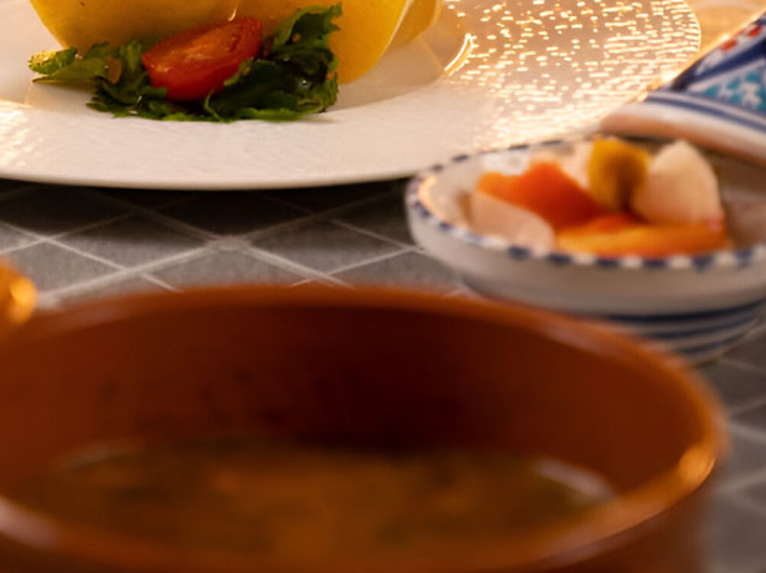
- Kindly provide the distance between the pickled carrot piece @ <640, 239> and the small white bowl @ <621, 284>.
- Around 1.9 cm, point to point.
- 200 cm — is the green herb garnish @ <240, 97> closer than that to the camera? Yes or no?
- Yes
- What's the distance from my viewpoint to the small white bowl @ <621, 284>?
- Its depth is about 65.8 cm.
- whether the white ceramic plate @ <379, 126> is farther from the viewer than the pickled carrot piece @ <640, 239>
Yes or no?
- Yes
